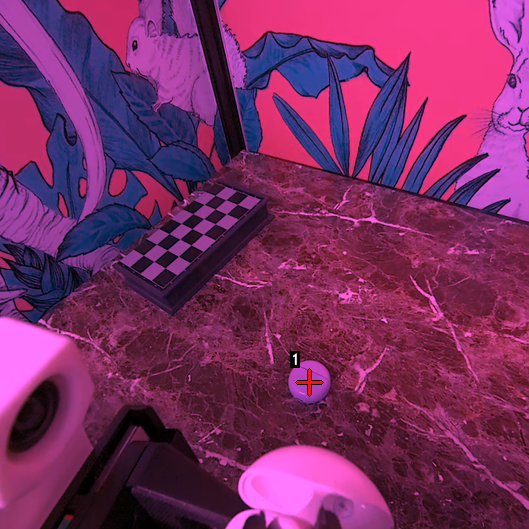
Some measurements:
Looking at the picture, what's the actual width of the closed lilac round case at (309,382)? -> The closed lilac round case at (309,382): about 5.0 cm.
